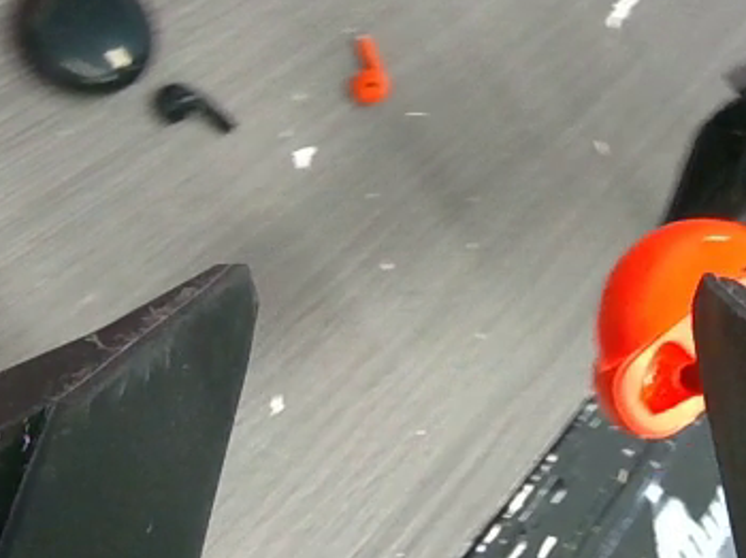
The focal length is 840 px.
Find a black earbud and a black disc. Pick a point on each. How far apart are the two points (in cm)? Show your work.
Black earbud: at (175, 101), depth ≈ 33.0 cm
Black disc: at (86, 37), depth ≈ 30.4 cm
Offset across the image ≈ 3.1 cm
Depth offset = 33.0 − 30.4 = 2.6 cm
Straight-line distance = √(offset across the image² + depth offset²) = √(3.1² + 2.6²) = 4.0 cm
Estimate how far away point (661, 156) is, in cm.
51.0
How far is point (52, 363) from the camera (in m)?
0.097
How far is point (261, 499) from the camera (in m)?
0.334
